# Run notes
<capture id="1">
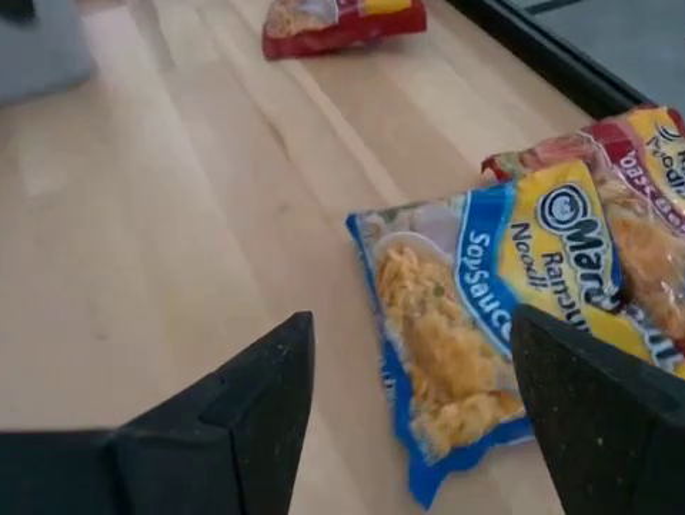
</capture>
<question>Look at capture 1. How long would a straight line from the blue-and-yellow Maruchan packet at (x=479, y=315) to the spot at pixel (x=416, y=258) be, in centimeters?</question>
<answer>3.6 cm</answer>
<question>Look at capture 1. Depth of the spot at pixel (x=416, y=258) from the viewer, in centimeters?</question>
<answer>19.6 cm</answer>
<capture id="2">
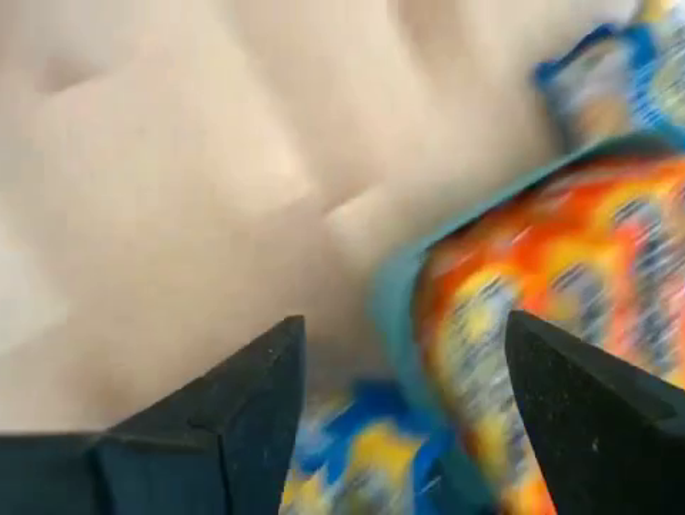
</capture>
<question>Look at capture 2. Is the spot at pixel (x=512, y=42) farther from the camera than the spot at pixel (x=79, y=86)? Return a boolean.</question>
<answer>True</answer>
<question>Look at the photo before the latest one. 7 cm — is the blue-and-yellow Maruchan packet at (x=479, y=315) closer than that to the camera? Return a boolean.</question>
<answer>False</answer>
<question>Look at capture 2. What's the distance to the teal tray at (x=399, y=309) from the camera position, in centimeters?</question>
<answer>24.1 cm</answer>
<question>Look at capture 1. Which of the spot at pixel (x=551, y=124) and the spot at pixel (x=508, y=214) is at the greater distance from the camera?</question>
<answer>The spot at pixel (x=551, y=124)</answer>
